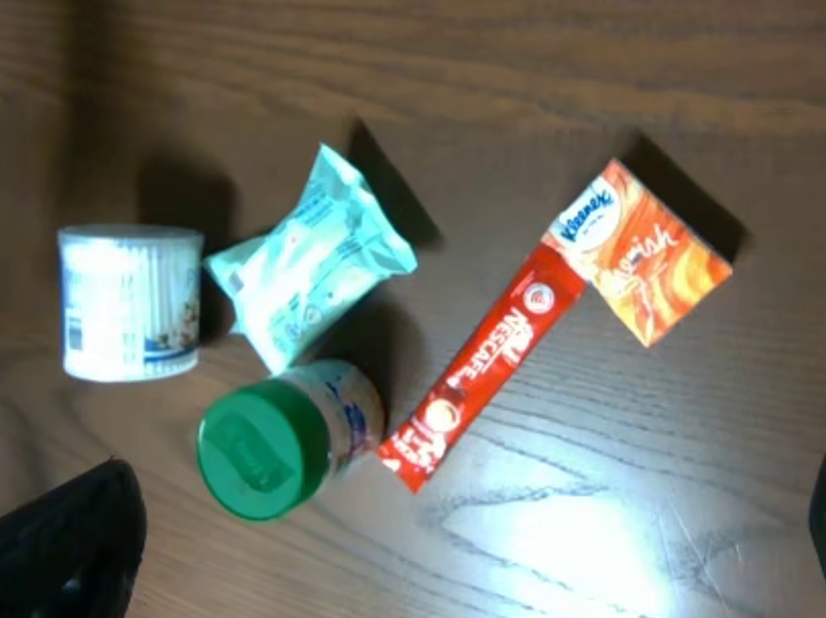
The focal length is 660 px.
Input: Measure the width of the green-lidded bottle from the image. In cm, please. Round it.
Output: 6
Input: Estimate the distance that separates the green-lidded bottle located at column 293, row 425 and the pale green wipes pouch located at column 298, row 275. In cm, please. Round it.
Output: 9
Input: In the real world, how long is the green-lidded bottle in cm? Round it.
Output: 10
